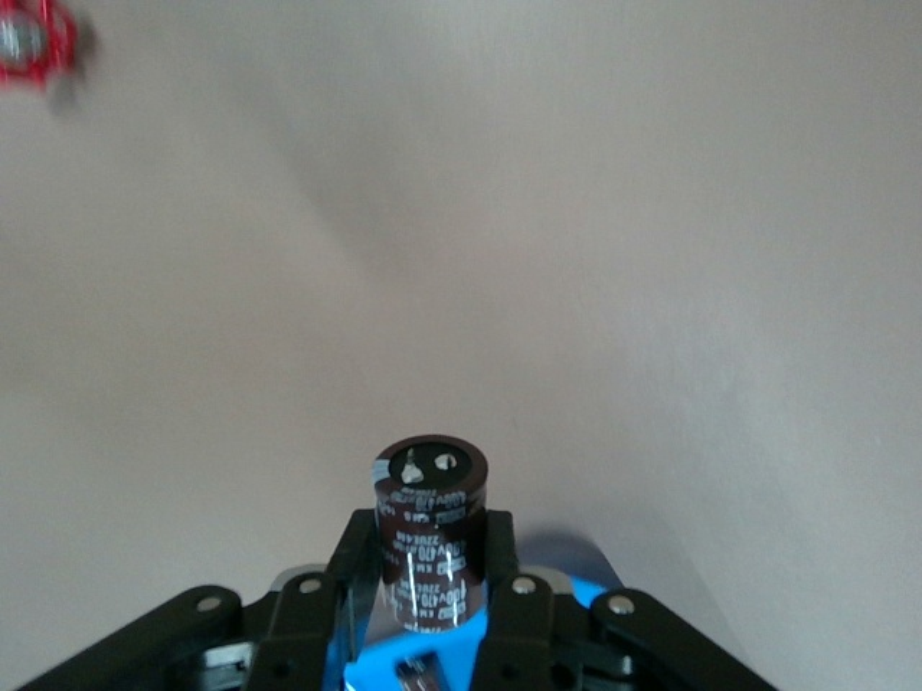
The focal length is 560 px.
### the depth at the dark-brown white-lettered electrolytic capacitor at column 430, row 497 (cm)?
Around 13.2cm

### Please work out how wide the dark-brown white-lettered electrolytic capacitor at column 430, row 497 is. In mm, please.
Around 27mm

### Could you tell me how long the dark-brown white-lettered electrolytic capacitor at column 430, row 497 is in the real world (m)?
Around 0.051m

